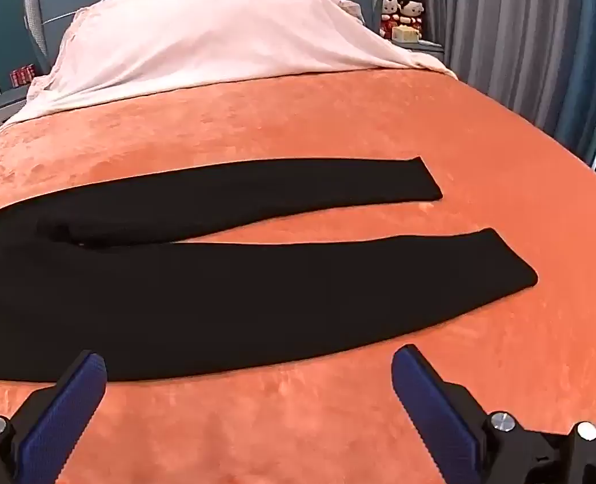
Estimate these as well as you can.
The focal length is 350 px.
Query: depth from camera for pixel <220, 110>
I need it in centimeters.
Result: About 81.3 centimeters.
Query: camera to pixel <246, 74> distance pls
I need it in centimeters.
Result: About 100.6 centimeters.
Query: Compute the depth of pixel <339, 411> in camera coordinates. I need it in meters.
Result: About 0.283 meters.
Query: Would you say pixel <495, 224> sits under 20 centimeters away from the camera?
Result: No.
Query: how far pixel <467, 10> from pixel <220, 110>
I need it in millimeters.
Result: About 1537 millimeters.
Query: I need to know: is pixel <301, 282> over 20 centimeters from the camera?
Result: Yes.
